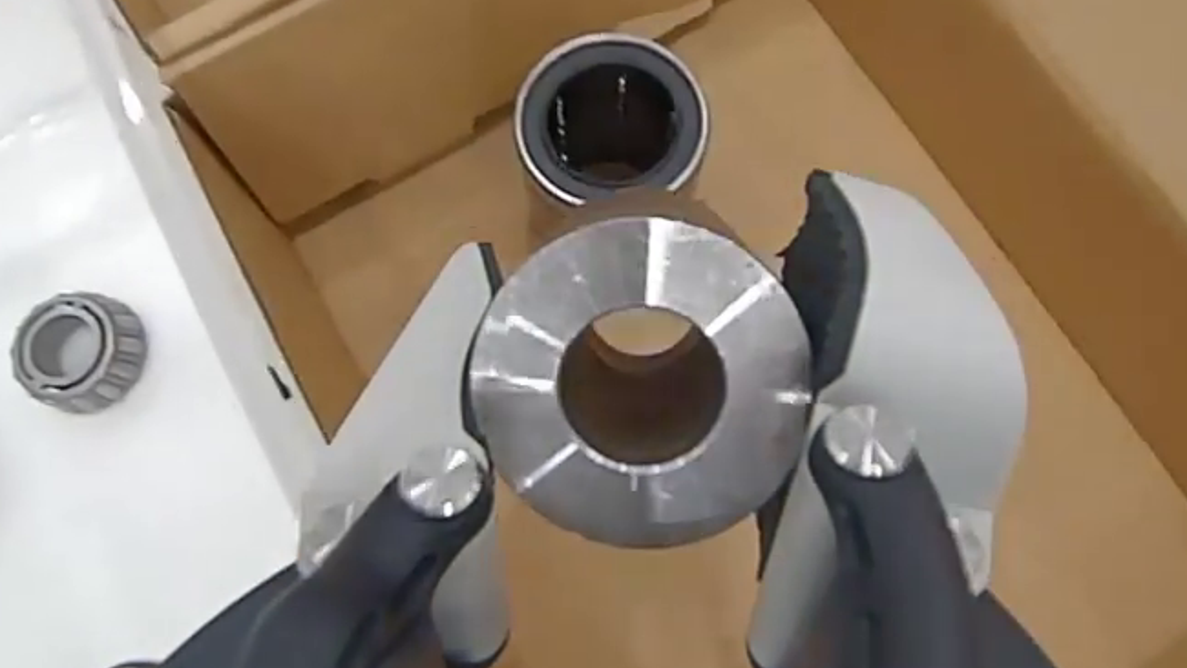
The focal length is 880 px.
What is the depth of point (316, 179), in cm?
27.6
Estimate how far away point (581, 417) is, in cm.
10.5
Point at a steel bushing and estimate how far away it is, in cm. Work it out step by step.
Location: (81, 349)
Endpoints: (16, 330), (141, 372)
Span in the image = √((141 − 16)² + (372 − 330)²) = 132 px
True span ≈ 4.0 cm
Distance from the camera = focal length × true span ÷ span in the image = 880 × 4.0 ÷ 132 = 26.7 cm
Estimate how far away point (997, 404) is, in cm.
9.2
